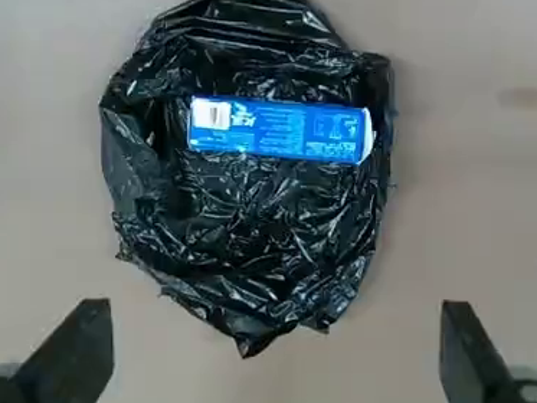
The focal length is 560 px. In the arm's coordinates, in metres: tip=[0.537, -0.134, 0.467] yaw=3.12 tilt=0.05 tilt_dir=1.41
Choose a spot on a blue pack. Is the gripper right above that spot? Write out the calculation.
Blue pack: at (225, 124)
Spot straight below the gripper: (310, 108)
Offset right in the picture: about -0.086 m
Offset up in the picture: about -0.014 m
Picture right, in the arm's axes = (cos(yaw), sin(yaw)) = (cos(3.12), sin(3.12)) = (-1.000, 0.022)
Picture up, in the arm's axes = (-sin(yaw), cos(yaw)) = (-0.022, -1.000)
Move = offset right * picture right + offset up * picture up = -0.086 * (-1.000, 0.022) + (-0.014) * (-0.022, -1.000) = (0.086, 0.012) m
New position = tip + move = (0.537, -0.134) + (0.086, 0.012) = (0.623, -0.122) m
Distance to move = sqrt(0.086^2 + 0.012^2) = 0.087 m
Lined up (within 0.02 m)? 0.087 >= 0.02, so no
